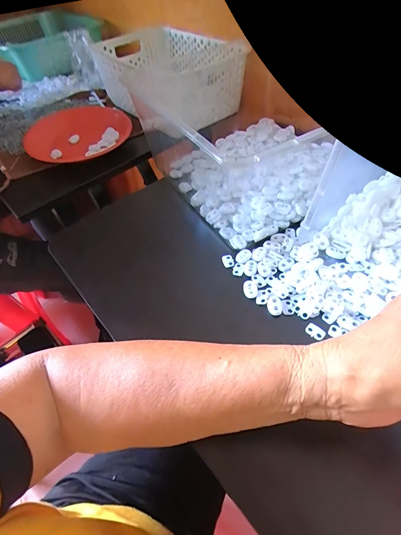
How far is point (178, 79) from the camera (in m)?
0.593
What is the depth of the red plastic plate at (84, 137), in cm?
59.4
